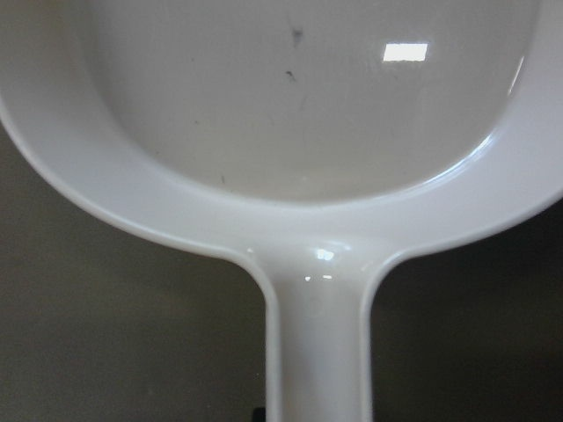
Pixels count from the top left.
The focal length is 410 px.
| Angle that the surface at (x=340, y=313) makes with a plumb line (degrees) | 61 deg |
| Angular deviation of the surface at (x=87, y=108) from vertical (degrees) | 27 deg |
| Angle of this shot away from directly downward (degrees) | 6 deg |
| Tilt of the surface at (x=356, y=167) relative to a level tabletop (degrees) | 8 deg |
